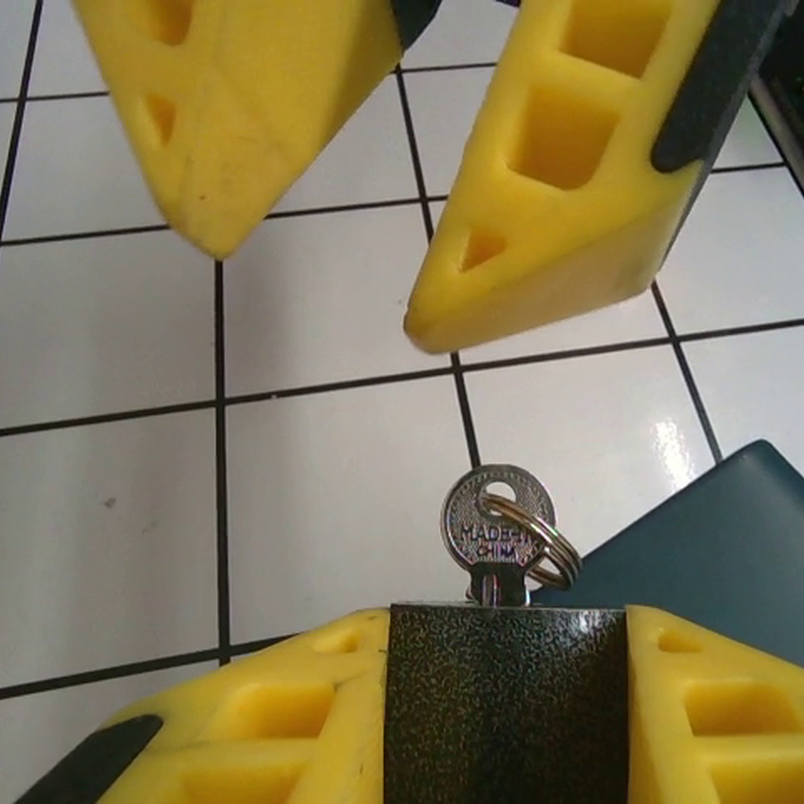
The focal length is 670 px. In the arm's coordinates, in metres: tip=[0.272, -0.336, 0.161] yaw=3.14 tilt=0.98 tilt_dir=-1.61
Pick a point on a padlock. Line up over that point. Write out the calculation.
Padlock: at (508, 706)
Going straight down, the gripper lands at: (497, 647)
Gap right in the picture ≈ 0.001 m
Gap up in the picture ≈ -0.008 m
Picture right, in the arm's axes = (cos(yaw), sin(yaw)) = (cos(3.14), sin(3.14)) = (-1.000, 0.002)
Picture up, in the arm's axes = (-sin(yaw), cos(yaw)) = (-0.002, -1.000)
Move = gap right * picture right + gap up * picture up = 0.001 * (-1.000, 0.002) + (-0.008) * (-0.002, -1.000) = (-0.001, 0.008) m
New position = tip + move = (0.272, -0.336) + (-0.001, 0.008) = (0.271, -0.328) m
Distance to move = sqrt((-0.001)^2 + 0.008^2) = 0.008 m
Lined up already (within 0.02 m)? 0.008 < 0.02, so yes
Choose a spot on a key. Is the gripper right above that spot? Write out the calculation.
Key: at (494, 525)
Going straight down, the gripper lands at: (497, 647)
Gap right in the picture ≈ 0.000 m
Gap up in the picture ≈ 0.018 m
Picture right, in the arm's axes = (cos(yaw), sin(yaw)) = (cos(3.14), sin(3.14)) = (-1.000, 0.002)
Picture up, in the arm's axes = (-sin(yaw), cos(yaw)) = (-0.002, -1.000)
Move = gap right * picture right + gap up * picture up = 0.000 * (-1.000, 0.002) + 0.018 * (-0.002, -1.000) = (0.000, -0.018) m
New position = tip + move = (0.272, -0.336) + (0.000, -0.018) = (0.272, -0.354) m
Distance to move = sqrt(0.000^2 + (-0.018)^2) = 0.018 m
Lined up (within 0.02 m)? 0.018 < 0.02, so yes
